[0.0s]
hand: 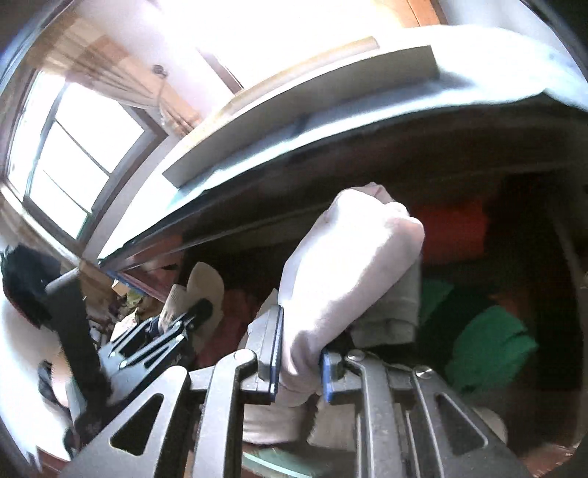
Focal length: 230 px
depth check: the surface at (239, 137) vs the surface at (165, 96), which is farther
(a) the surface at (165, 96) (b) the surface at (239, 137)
a

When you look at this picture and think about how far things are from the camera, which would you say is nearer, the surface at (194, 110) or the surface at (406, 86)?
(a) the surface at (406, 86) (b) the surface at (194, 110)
a

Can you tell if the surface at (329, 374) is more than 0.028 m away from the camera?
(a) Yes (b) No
a

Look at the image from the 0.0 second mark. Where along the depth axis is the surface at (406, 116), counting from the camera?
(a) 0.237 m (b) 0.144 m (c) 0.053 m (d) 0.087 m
d

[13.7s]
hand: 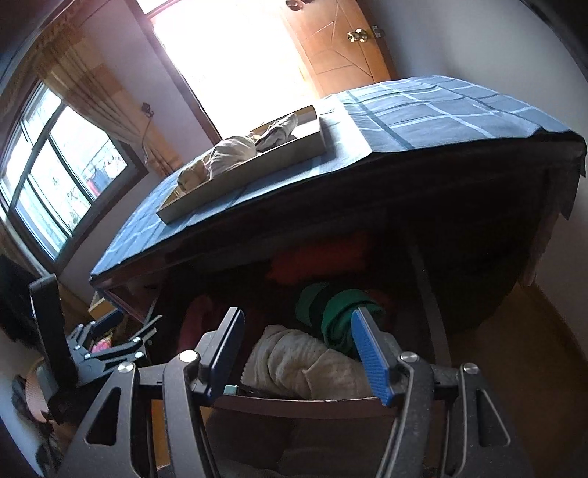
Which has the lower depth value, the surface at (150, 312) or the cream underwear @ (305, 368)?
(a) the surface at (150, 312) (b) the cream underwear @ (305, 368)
b

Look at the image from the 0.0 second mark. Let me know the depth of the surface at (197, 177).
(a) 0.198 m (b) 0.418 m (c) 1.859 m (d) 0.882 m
a

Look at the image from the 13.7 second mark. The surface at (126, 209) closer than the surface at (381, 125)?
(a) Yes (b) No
b

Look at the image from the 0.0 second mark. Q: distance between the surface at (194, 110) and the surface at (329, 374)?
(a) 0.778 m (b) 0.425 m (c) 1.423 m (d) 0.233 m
c

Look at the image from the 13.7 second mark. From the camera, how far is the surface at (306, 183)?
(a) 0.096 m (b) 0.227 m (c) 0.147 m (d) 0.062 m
b

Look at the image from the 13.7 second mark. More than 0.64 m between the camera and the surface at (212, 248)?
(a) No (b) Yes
a

